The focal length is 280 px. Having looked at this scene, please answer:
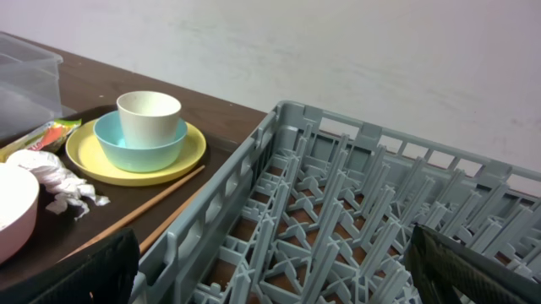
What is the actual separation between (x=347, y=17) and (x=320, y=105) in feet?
0.573

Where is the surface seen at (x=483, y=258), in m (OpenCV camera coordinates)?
(0.054, 0.027, 0.069)

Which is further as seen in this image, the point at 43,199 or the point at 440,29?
the point at 440,29

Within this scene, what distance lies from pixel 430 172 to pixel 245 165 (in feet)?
0.933

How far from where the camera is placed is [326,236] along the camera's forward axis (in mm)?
275

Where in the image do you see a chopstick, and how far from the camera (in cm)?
(155, 200), 32.5 cm

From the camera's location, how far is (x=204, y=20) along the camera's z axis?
592mm

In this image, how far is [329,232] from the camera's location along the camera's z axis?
271 mm

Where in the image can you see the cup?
(150, 114)

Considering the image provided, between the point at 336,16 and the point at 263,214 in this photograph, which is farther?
the point at 336,16

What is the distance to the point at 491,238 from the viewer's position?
31.4 cm

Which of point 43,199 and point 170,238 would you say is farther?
point 43,199

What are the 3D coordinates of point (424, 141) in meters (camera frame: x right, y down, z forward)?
(0.231, -0.014, 0.402)

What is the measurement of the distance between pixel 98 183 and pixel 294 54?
1.384 ft

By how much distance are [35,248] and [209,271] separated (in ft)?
0.531

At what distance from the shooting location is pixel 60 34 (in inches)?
28.58

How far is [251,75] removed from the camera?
0.610 m

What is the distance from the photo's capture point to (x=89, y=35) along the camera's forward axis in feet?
2.295

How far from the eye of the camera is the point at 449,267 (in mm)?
75
